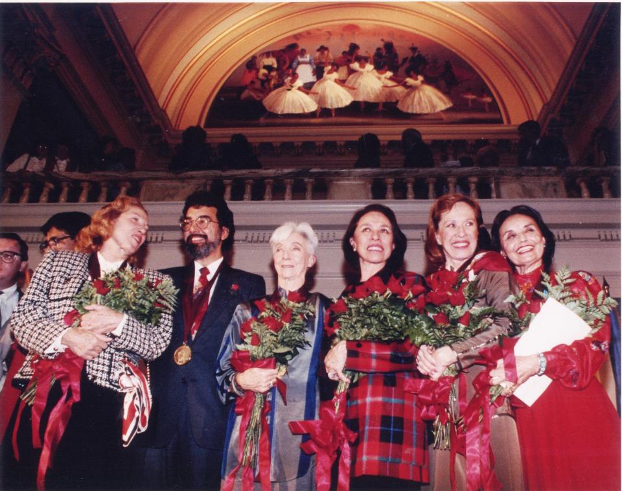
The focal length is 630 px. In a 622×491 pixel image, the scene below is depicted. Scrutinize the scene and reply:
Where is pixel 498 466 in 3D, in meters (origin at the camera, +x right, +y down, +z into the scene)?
(0.99, 1.17, 3.34)

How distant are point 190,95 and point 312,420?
755 centimetres

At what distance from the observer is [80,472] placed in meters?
3.51

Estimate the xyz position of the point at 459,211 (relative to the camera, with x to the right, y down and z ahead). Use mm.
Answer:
(945, -216, 4008)

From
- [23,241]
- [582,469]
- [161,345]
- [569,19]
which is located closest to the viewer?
[582,469]

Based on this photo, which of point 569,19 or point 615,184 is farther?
point 569,19

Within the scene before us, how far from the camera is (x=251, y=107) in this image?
985 centimetres

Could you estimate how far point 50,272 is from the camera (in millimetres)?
3893

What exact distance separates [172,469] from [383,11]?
7980 mm

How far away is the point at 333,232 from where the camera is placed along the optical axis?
5035mm

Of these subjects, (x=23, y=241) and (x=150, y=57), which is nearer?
(x=23, y=241)

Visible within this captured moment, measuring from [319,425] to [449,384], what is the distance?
0.72m

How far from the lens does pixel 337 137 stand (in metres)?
9.51

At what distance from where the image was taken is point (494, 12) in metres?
9.30

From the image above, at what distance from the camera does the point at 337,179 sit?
573cm

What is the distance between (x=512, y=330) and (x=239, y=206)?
2.65 m

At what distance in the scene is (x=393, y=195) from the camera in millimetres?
5672

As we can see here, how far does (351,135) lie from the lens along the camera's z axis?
954cm

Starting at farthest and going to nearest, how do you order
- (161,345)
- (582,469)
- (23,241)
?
(23,241)
(161,345)
(582,469)

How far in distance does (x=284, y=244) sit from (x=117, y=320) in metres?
1.11

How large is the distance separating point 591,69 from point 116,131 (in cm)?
655

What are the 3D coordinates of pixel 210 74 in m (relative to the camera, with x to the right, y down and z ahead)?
(-1.59, -2.73, 10.04)

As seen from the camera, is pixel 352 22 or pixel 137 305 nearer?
pixel 137 305
